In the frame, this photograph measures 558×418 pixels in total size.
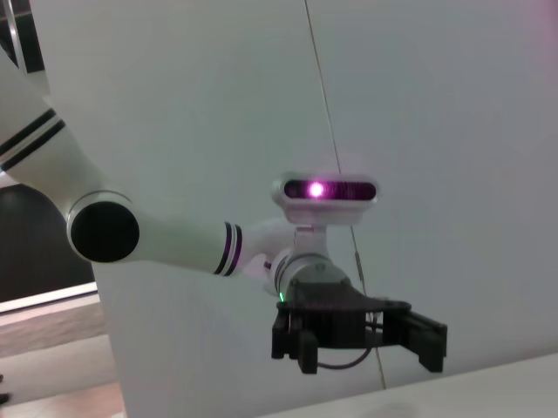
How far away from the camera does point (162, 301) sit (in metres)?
0.800

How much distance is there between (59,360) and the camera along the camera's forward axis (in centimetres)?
345.9

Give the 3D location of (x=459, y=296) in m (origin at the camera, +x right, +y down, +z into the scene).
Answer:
(0.262, 0.130, 0.799)

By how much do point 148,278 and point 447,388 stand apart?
1.553 feet

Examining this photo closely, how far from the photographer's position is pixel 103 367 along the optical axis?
313.6 centimetres

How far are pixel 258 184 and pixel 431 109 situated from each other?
27.4cm

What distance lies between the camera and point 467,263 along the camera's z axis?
31.25 inches

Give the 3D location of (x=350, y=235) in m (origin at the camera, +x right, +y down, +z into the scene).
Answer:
(0.099, 0.038, 0.791)

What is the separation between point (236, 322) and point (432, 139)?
15.75 inches

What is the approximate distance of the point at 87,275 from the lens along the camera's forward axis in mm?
3826

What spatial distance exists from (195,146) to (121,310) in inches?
10.72

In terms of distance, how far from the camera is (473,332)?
31.66 inches

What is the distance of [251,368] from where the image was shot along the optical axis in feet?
2.651

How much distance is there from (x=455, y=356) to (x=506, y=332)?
8.4cm

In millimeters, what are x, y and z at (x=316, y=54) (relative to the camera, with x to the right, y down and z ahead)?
(45, -225, 763)

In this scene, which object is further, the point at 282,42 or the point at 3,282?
the point at 3,282

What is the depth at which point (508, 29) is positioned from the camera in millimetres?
763

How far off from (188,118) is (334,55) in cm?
23.0

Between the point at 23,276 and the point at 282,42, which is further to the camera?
the point at 23,276

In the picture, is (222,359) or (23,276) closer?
(222,359)

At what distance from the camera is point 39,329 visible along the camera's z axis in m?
3.913
